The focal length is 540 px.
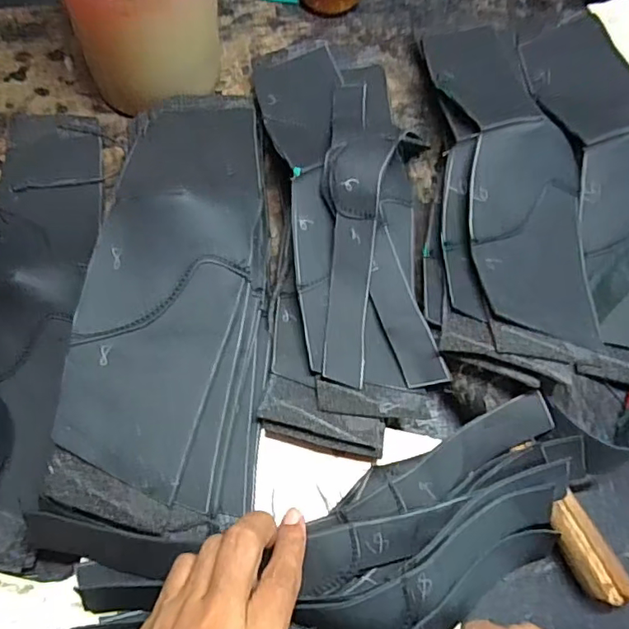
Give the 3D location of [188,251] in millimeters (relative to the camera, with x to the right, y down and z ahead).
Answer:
(-72, -34, 307)

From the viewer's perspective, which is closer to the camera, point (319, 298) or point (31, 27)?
point (319, 298)

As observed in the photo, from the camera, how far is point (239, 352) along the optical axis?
1.051 ft

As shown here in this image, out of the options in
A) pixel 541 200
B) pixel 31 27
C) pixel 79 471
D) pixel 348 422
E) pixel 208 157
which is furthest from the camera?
pixel 31 27

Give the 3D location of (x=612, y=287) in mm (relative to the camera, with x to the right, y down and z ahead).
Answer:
(211, -16, 414)

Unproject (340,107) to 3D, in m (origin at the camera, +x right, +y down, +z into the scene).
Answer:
(0.017, -0.156, 0.443)

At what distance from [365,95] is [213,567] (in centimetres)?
37.4

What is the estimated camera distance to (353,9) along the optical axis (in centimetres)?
54.4

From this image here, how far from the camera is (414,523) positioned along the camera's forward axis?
303mm

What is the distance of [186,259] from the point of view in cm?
30.7

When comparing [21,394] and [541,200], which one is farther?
[541,200]

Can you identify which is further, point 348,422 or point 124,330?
point 348,422

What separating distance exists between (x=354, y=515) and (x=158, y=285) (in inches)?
6.67

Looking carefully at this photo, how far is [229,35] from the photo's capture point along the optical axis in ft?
1.703

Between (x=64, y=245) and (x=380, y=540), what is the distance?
0.285 metres

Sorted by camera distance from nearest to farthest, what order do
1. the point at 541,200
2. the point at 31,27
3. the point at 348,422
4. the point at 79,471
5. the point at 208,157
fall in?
the point at 79,471
the point at 348,422
the point at 208,157
the point at 541,200
the point at 31,27

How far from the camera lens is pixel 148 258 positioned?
303 millimetres

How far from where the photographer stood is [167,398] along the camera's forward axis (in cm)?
29.5

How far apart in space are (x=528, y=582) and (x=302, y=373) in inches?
7.51

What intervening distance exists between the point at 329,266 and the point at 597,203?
8.26 inches

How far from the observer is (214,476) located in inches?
11.60

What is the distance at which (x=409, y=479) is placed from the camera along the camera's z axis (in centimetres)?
30.9

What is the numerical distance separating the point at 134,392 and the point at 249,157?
0.185 metres
